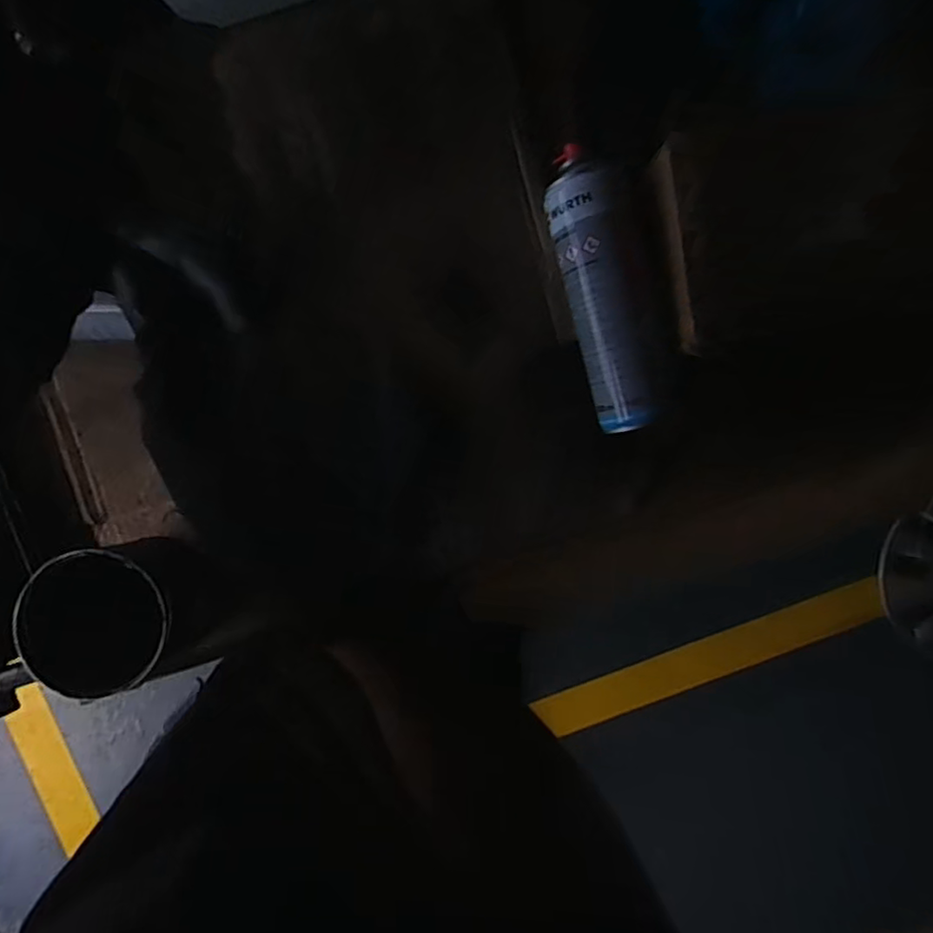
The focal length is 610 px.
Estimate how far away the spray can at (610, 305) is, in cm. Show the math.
Edge pixels: (570, 143), (641, 428)
Real size ≈ 22.8 cm
Size in the image = √((641 - 570)² + (428 - 143)²) = 294 px
Depth = focal length × real size / size in the image = 610 × 22.8 / 294 = 47.3 cm
